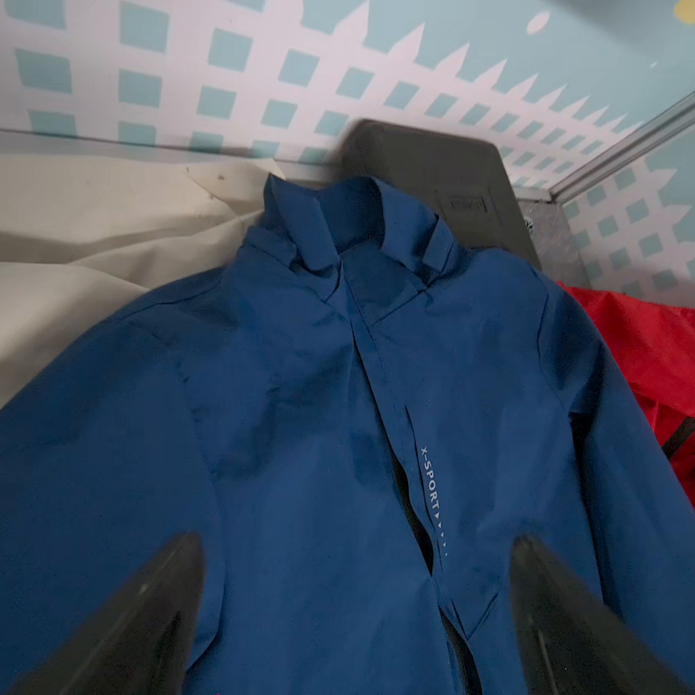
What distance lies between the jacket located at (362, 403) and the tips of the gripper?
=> About 0.21 meters from the jacket located at (362, 403).
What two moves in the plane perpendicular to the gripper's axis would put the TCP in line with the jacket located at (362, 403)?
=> You'd move 0.01 meters to the right and 0.09 meters down.
